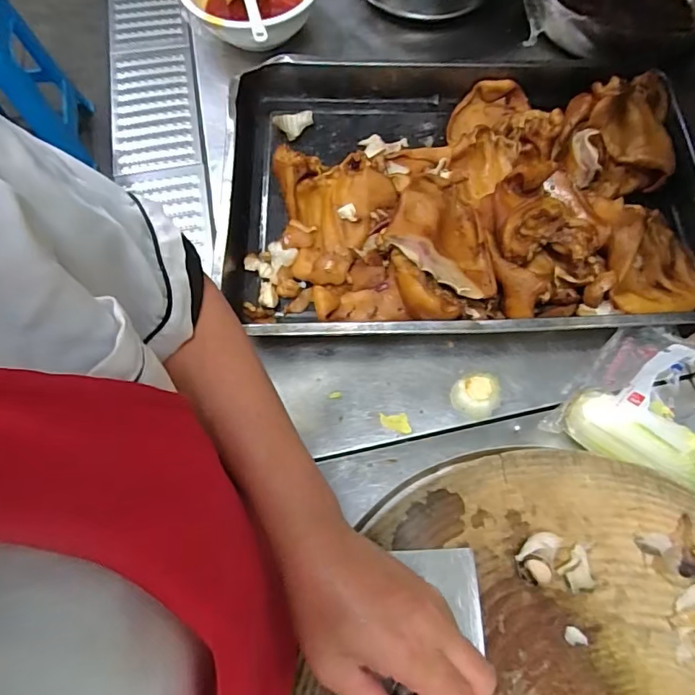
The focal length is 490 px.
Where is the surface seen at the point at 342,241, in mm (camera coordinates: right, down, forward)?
(-4, -123, 577)

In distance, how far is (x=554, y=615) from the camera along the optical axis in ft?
1.273

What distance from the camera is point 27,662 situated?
154 millimetres

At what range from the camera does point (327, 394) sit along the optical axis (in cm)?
54.5

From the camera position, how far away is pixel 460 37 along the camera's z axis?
758 mm

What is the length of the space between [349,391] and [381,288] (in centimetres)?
12.2

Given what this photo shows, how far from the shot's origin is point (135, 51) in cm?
213.6

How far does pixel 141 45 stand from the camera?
2146mm

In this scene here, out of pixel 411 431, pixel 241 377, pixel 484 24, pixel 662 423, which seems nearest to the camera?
pixel 241 377

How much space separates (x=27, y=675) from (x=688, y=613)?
1.450 ft

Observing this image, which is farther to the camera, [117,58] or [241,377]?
[117,58]

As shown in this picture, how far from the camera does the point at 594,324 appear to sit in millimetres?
512

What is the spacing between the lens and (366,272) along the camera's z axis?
1.835ft

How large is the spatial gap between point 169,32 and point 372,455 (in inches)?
89.76

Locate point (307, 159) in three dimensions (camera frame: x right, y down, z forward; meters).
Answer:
(-0.046, -0.222, 0.587)

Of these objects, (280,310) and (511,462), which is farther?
(280,310)

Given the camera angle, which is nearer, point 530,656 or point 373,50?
point 530,656

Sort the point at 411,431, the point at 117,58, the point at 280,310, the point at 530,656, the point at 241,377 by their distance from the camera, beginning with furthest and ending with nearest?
the point at 117,58 → the point at 280,310 → the point at 411,431 → the point at 530,656 → the point at 241,377

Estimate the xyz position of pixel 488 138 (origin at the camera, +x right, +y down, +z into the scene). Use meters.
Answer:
(0.171, -0.253, 0.585)

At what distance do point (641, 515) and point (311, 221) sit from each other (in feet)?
1.521

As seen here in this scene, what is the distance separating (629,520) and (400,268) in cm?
32.1

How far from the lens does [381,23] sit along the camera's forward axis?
2.536 feet

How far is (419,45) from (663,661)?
2.761ft
